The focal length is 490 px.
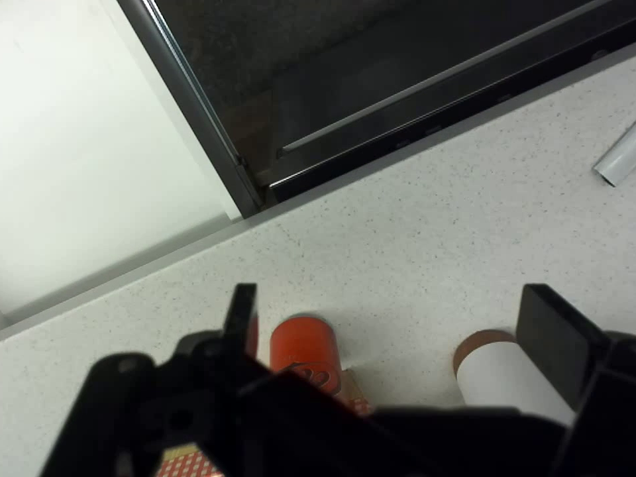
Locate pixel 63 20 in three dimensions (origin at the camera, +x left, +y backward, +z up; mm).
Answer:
(260, -486, 224)

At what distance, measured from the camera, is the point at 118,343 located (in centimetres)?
47.0

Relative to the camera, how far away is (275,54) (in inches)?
46.65

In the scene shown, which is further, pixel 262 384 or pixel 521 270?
pixel 521 270

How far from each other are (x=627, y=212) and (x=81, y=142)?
0.561 metres

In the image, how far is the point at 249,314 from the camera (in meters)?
0.134

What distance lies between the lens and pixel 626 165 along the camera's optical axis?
0.420m

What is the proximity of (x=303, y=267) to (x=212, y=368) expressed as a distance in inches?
13.48

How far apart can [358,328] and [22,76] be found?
444 mm

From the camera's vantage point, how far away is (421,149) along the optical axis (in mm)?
416

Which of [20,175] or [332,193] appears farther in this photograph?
[20,175]

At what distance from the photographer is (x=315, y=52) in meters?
1.184

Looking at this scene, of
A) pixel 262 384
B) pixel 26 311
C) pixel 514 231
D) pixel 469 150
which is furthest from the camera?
pixel 26 311

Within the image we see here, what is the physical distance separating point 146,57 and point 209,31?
0.815 metres

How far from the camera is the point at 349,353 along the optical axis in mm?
498

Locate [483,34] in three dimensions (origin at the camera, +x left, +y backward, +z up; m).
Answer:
(-0.207, -0.623, 0.256)

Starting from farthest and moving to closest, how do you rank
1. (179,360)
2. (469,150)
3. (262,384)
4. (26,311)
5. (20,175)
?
1. (26,311)
2. (20,175)
3. (469,150)
4. (179,360)
5. (262,384)

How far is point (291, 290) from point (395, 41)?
57.3 cm

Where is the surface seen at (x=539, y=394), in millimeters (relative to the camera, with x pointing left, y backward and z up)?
(-184, -417, -131)

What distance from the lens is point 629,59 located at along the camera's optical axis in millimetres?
394

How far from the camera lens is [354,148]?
46.9 centimetres

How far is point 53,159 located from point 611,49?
580 mm

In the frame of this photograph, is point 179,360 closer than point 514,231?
Yes
